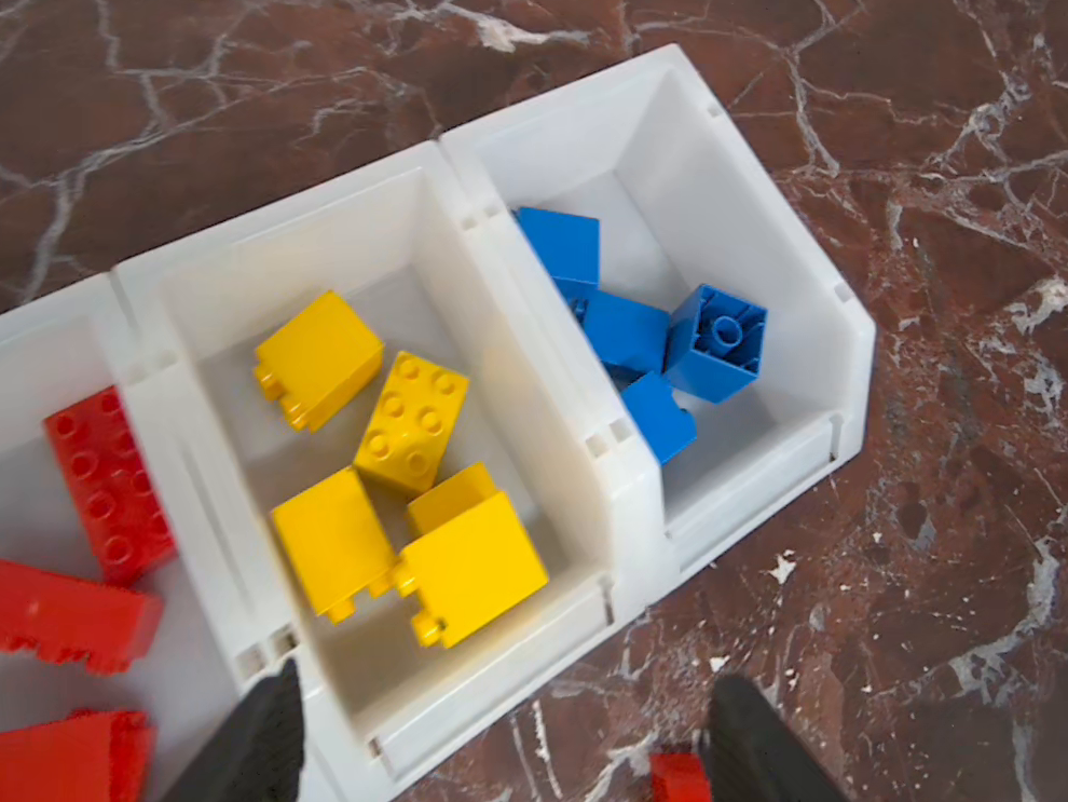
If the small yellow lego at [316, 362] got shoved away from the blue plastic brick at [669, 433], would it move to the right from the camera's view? no
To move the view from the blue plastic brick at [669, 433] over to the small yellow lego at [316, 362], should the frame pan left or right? left
